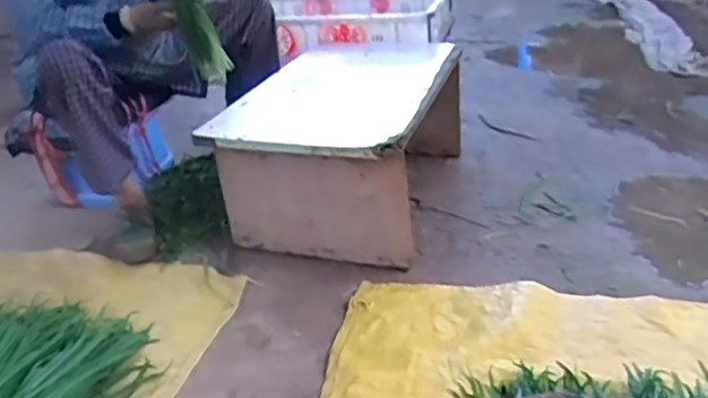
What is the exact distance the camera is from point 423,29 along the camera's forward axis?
1.618 m

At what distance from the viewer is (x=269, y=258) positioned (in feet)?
4.453

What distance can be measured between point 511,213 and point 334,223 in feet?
1.514

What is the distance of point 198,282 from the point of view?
4.095ft

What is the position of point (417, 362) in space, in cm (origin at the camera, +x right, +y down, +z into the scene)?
(10.1, 25.9, 106.9)

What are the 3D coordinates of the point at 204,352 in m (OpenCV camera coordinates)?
(-0.242, 0.247, 1.087)

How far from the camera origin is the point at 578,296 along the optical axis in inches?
48.17

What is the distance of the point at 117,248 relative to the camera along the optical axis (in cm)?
138.8

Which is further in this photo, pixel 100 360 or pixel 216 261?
pixel 216 261

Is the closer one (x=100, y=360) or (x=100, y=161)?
(x=100, y=360)

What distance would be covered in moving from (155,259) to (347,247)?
0.387 metres

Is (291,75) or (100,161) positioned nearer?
(100,161)

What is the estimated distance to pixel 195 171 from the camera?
1.529 m

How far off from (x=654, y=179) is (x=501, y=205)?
17.03 inches

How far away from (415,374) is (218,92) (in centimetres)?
102.0

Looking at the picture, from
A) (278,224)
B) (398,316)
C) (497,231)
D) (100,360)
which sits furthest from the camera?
(497,231)

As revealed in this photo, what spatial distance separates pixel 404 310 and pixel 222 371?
1.080 feet

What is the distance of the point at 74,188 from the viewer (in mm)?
1547

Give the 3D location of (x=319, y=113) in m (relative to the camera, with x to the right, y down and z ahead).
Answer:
(-0.073, -0.181, 1.427)

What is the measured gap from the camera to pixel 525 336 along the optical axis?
110.6 centimetres

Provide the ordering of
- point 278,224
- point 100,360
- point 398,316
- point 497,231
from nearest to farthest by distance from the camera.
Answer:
point 100,360 → point 398,316 → point 278,224 → point 497,231

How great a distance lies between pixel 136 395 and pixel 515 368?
57.8 cm

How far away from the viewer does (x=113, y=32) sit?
4.394 feet
